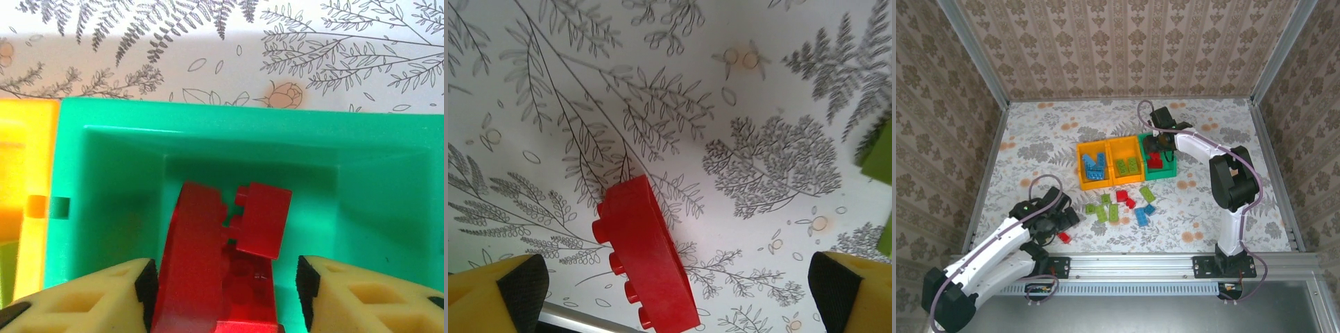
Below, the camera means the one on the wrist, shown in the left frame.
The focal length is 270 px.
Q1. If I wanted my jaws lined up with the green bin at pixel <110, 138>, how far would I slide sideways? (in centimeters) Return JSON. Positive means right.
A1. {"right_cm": -4.1}

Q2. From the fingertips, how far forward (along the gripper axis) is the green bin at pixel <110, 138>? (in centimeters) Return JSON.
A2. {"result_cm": 2.2}

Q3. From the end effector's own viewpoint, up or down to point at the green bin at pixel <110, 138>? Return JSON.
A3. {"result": "up"}

